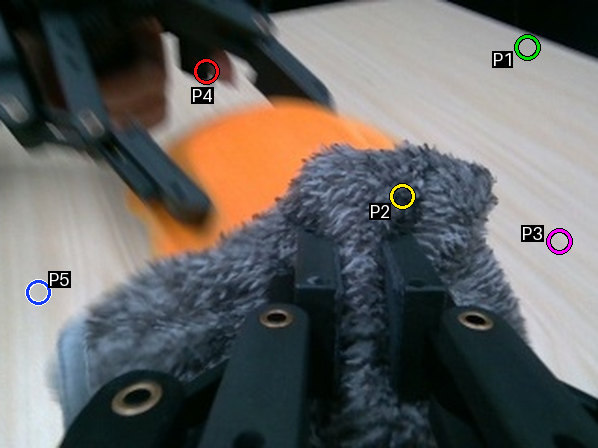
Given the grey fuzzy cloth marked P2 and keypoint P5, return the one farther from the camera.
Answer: Of the two, the grey fuzzy cloth marked P2 and keypoint P5, the farther is keypoint P5.
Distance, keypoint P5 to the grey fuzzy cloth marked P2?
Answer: Straight-line distance, keypoint P5 to the grey fuzzy cloth marked P2: 217 millimetres.
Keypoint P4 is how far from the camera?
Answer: The distance from the camera to keypoint P4 is 198 millimetres.
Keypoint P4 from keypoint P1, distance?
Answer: A straight line from keypoint P4 to keypoint P1 would be 437 millimetres long.
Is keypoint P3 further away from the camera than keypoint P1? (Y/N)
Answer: N.
